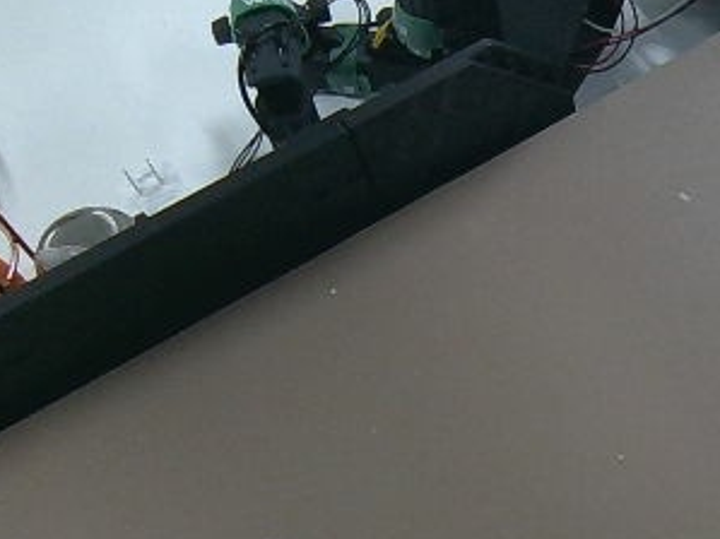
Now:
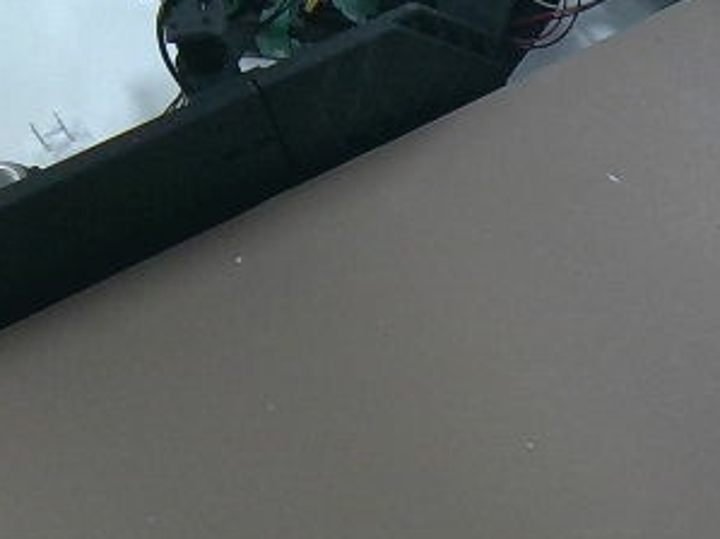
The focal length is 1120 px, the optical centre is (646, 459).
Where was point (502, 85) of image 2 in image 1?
[571, 112]
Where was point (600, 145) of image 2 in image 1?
[669, 165]
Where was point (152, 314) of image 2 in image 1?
[255, 346]
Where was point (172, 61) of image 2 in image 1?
[252, 103]
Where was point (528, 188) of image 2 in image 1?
[603, 210]
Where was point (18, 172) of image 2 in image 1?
[116, 217]
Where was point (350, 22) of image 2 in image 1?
[416, 57]
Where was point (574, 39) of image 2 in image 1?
[632, 63]
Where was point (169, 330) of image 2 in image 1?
[272, 362]
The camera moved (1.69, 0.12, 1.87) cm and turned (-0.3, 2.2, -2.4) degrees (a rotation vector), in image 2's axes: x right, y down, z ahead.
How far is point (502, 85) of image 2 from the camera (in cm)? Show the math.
In image 1: (571, 112)
Lens distortion: small
Corrected for the turn = (571, 112) rotated by (0.3, -2.2, 2.4) degrees = (542, 101)
Disparity in x = 542 − 502 = 40 px
Pixels from centre = 542 − 646 = -104 px
Depth = (focal length × move right − pixels from centre × move ahead) / disparity = (1120 × 1.69 − (-104) × 1.87) / 40 = (1892.8 − (-194.48)) / 40 = 2087.28 / 40 = 52.2 cm
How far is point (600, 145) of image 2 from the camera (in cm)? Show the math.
In image 1: (669, 165)
Lens distortion: small
Corrected for the turn = (669, 165) rotated by (0.3, -2.2, 2.4) degrees = (638, 159)
Disparity in x = 638 − 600 = 38 px
Pixels from centre = 638 − 646 = -8 px
Depth = (focal length × move right − pixels from centre × move ahead) / disparity = (1120 × 1.69 − (-8) × 1.87) / 38 = (1892.8 − (-14.96)) / 38 = 1907.76 / 38 = 50.2 cm
